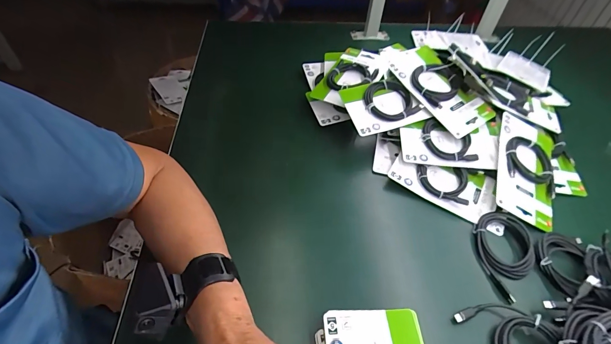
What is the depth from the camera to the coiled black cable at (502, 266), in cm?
42.2
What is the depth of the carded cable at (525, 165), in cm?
49.7
